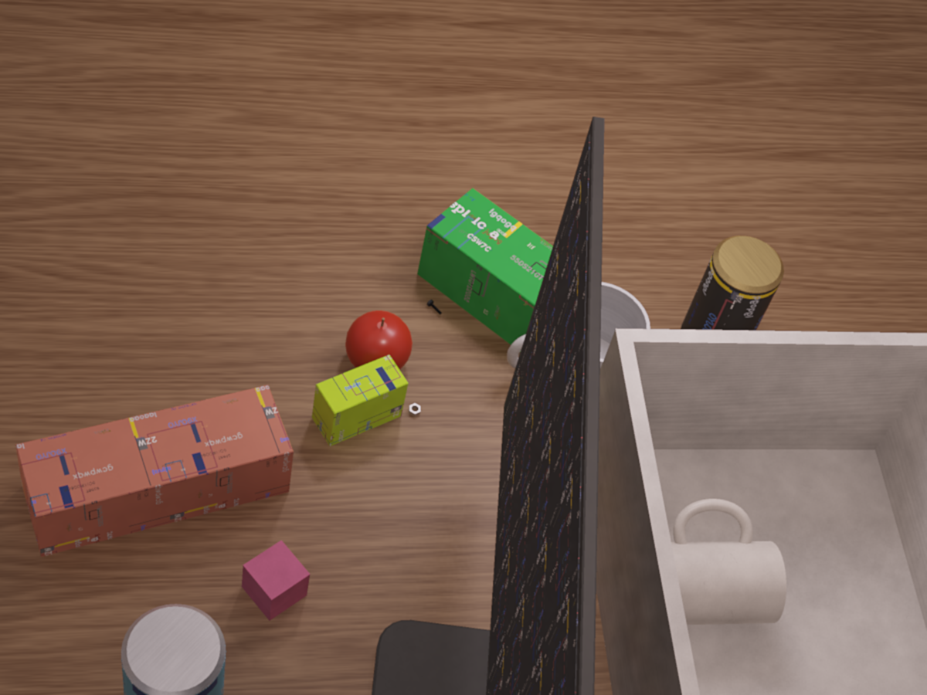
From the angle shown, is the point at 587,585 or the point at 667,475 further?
the point at 667,475

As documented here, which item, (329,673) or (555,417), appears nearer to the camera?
(555,417)

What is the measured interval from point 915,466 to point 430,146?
578mm

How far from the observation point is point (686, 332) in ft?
4.153

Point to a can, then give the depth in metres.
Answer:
(735, 286), 1.371 metres

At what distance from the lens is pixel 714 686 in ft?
4.158

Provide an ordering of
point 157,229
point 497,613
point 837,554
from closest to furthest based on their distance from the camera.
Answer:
point 497,613 → point 837,554 → point 157,229

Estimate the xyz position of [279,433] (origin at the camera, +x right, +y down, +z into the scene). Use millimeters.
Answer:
(-152, 71, 1272)

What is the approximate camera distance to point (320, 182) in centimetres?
152.7

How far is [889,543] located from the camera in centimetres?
137.5

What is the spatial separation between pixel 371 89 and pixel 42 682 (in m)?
0.717

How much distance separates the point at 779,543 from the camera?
1.358 m

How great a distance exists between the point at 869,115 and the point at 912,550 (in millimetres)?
561

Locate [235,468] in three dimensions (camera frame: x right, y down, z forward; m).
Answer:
(-0.186, 0.098, 1.250)

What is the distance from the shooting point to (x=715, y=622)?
126.9cm

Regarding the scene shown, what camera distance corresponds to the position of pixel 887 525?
1.386 meters

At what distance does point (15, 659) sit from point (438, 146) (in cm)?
67.3

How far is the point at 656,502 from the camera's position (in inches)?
45.88
